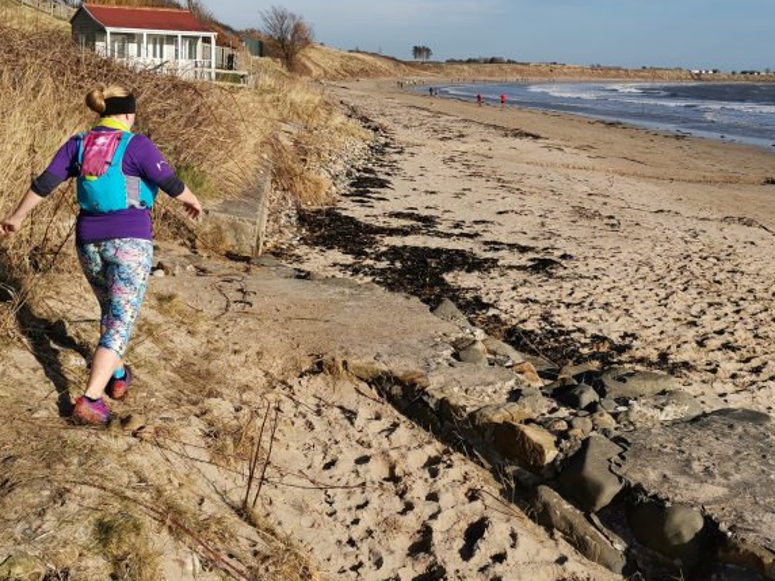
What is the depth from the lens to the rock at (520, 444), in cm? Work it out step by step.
Opposite edges: (491, 429), (555, 459)
Physical span across the view ≈ 37.2 cm
Span in the image = √((555 − 491)² + (459 − 429)²) = 71 px
Focal length ≈ 780 px
Depth = focal length × physical span / span in the image = 780 × 37.2 / 71 = 408.7 cm
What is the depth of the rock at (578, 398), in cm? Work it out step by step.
Opposite edges: (551, 395), (599, 397)
Physical span across the view ≈ 29.1 cm
Span in the image = √((599 − 551)² + (397 − 395)²) = 48 px
Depth = focal length × physical span / span in the image = 780 × 29.1 / 48 = 472.9 cm
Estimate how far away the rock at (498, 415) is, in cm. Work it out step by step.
Opposite edges: (470, 416), (533, 412)
Physical span across the view ≈ 34.8 cm
Span in the image = √((533 − 470)² + (416 − 412)²) = 63 px
Depth = focal length × physical span / span in the image = 780 × 34.8 / 63 = 430.9 cm
